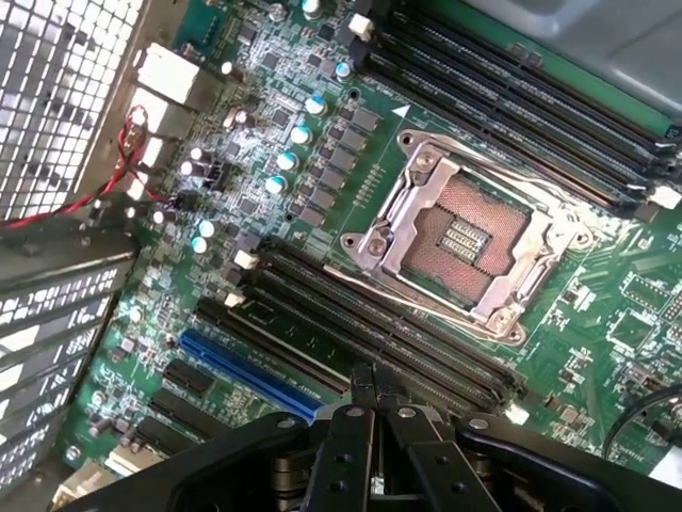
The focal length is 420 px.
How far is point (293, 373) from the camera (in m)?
0.22
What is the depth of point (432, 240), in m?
0.20
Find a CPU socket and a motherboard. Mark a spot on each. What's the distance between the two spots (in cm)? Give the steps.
CPU socket: pixel (465, 239), depth ≈ 20.0 cm
Motherboard: pixel (408, 191), depth ≈ 19.3 cm
Difference across the image ≈ 3.6 cm
Depth difference = 20.0 - 19.3 = 0.7 cm
Total distance = sqrt(difference across the image^2 + depth difference^2) = sqrt(3.6^2 + 0.7^2) = 3.7 cm
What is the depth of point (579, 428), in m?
0.21
